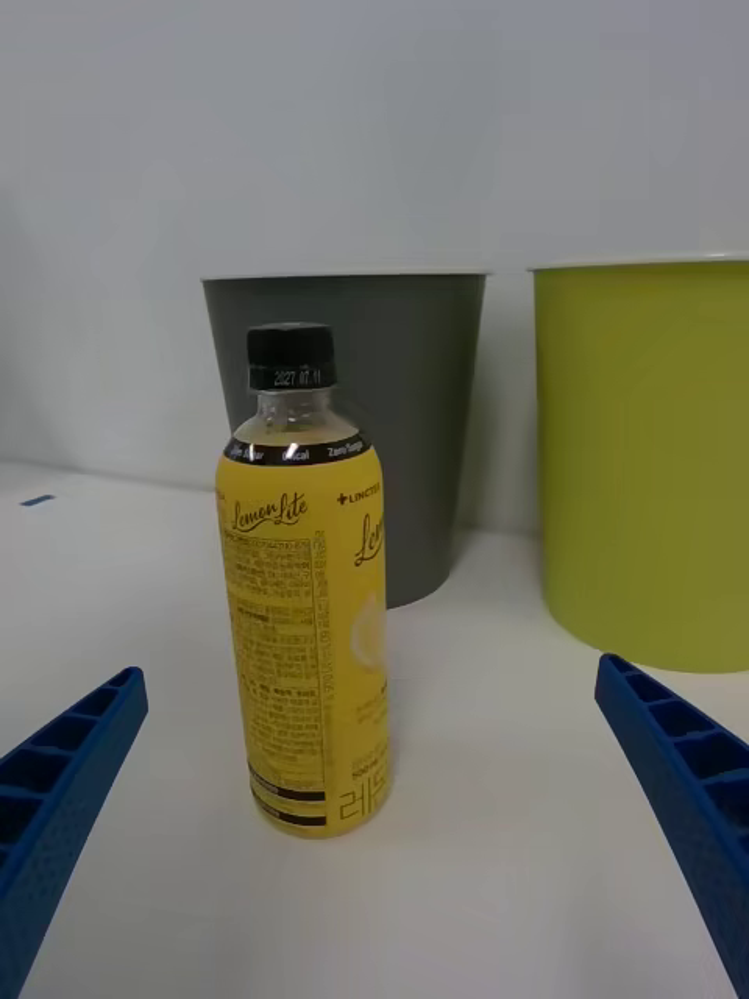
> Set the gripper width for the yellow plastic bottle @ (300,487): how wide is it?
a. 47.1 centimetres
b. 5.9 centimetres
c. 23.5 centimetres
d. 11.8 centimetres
b. 5.9 centimetres
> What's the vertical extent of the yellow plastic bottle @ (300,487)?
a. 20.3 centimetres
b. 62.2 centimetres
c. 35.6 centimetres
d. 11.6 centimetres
a. 20.3 centimetres
